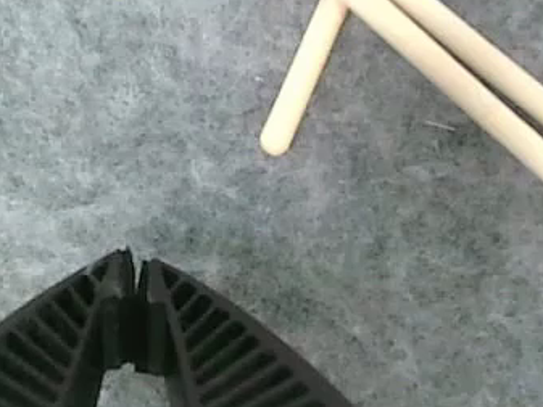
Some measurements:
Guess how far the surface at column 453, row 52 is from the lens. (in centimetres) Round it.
15
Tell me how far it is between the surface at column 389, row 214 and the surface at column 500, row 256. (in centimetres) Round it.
2
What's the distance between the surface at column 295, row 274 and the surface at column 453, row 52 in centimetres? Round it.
5
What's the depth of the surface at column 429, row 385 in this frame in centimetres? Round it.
14
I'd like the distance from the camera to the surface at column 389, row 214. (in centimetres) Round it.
14
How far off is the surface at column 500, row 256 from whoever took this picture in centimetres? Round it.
15
